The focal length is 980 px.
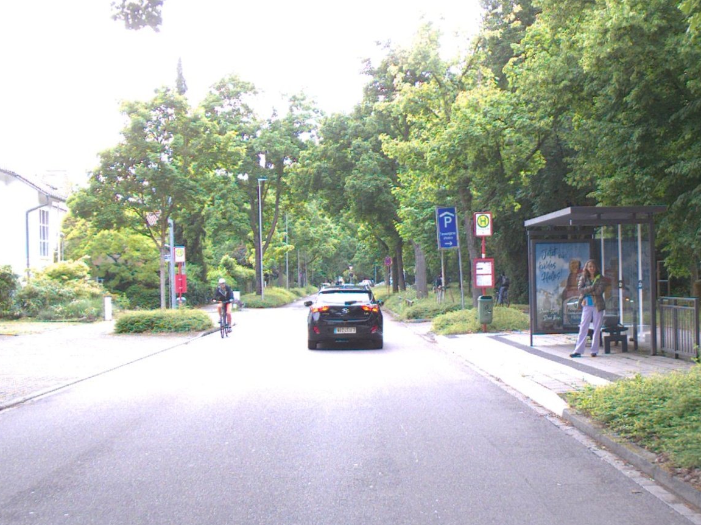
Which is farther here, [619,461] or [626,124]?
[626,124]

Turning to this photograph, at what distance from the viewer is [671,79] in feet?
81.5

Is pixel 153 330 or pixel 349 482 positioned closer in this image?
pixel 349 482

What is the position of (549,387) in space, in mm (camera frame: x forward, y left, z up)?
(12344, -2528, -1521)

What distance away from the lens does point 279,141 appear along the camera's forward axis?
224ft

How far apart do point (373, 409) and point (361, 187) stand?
3652 cm

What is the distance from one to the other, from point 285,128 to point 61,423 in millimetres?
58508

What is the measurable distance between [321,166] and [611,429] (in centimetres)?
4293

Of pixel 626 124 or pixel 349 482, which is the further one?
pixel 626 124

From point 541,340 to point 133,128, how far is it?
58.4 ft

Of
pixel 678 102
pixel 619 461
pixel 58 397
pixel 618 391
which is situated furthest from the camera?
pixel 678 102

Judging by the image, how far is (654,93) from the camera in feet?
82.8

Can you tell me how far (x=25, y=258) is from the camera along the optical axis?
46.6 metres

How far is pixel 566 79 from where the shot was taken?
85.3 feet

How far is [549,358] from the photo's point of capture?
54.5 feet

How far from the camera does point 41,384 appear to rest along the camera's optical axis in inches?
674

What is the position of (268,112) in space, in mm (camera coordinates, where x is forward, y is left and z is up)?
(68570, 5595, 9826)

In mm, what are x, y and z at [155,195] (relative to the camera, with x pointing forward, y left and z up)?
(34158, 6551, 2164)

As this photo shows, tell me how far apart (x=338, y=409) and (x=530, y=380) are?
10.2ft

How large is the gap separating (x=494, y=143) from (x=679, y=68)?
5.76 m

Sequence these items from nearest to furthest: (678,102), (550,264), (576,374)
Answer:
1. (576,374)
2. (550,264)
3. (678,102)

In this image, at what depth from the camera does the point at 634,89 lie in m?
23.2

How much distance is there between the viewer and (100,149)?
35797mm
